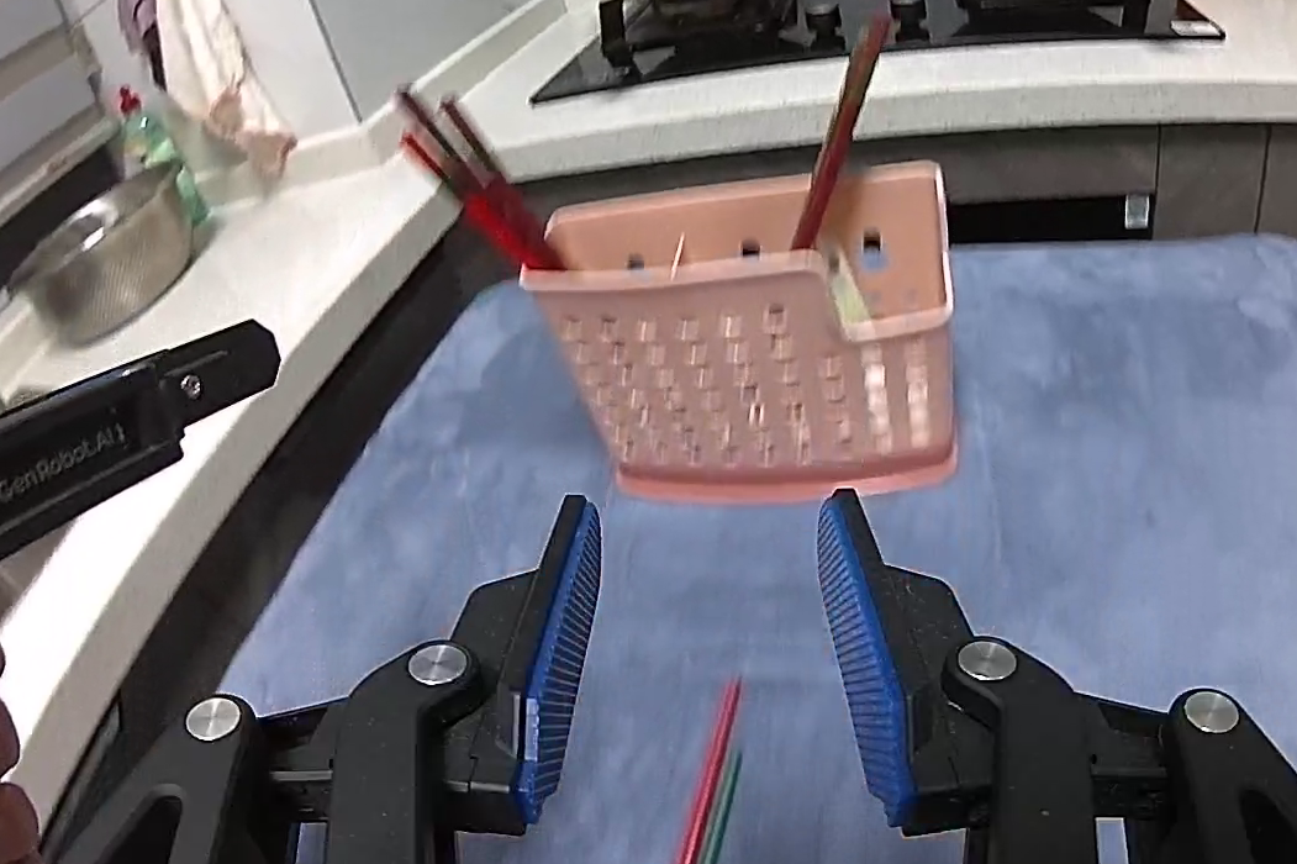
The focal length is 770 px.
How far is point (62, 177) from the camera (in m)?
0.780
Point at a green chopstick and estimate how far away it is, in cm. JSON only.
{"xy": [720, 817], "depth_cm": 26.2}
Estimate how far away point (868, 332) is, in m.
0.316
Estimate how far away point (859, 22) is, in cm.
80.0
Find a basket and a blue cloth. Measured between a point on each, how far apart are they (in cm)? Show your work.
Basket: pixel (713, 361), depth: about 33.8 cm
Blue cloth: pixel (1207, 478), depth: about 32.1 cm
Difference in the image plane: about 25.6 cm
Depth difference = 33.8 - 32.1 = 1.7 cm
Total distance = sqrt(difference in the image plane^2 + depth difference^2) = sqrt(25.6^2 + 1.7^2) = 25.7 cm
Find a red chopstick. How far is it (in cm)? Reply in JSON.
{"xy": [727, 711], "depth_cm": 30.0}
